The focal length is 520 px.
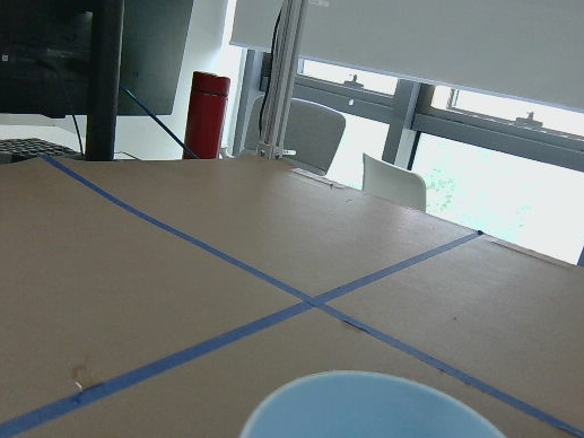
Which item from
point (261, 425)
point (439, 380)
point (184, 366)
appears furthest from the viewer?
point (439, 380)

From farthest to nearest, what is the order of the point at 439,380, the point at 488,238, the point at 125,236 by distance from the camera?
the point at 488,238, the point at 125,236, the point at 439,380

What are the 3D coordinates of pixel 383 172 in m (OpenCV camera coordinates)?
(0.295, -0.151, 1.668)

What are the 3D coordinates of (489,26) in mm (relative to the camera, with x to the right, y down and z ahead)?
(618, -603, 1613)

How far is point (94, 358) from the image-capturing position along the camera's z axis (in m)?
0.283

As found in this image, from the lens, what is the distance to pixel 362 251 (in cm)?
54.6

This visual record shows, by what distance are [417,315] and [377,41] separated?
1590 millimetres

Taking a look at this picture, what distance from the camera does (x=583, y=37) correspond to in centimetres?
149.1

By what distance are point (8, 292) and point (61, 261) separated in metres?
0.060

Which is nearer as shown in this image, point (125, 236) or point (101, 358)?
point (101, 358)

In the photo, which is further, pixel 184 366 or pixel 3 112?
pixel 3 112

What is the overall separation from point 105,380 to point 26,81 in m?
0.579

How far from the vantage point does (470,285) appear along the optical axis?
0.505 meters

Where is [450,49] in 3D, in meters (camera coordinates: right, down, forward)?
(0.523, -0.563, 1.713)

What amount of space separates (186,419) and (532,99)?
1.624 metres

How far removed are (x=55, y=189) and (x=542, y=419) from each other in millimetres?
485

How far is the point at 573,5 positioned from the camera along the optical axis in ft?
4.876

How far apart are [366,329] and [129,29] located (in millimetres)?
669

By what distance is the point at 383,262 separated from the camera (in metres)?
0.522

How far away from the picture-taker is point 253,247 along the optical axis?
1.614 feet

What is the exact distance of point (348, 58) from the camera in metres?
1.950

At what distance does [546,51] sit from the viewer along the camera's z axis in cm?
154.7

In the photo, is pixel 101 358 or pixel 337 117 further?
pixel 337 117
